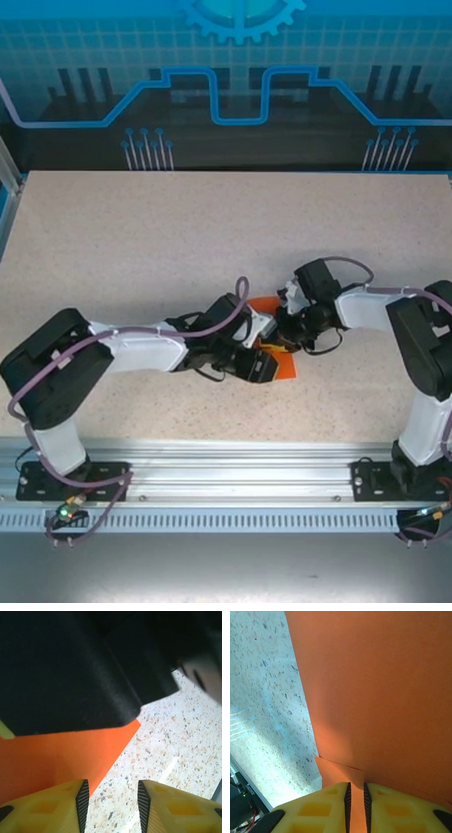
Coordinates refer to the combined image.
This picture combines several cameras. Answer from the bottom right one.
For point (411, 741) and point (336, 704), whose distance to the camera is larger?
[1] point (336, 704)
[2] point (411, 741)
1
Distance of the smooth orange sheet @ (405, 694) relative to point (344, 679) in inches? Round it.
1 inch.
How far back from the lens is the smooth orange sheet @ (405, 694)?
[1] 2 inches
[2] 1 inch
1
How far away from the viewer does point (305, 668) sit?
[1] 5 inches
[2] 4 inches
2
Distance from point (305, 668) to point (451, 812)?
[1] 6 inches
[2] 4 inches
2
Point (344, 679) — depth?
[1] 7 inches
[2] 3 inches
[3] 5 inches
2
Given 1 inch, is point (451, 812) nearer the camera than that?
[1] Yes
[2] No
2
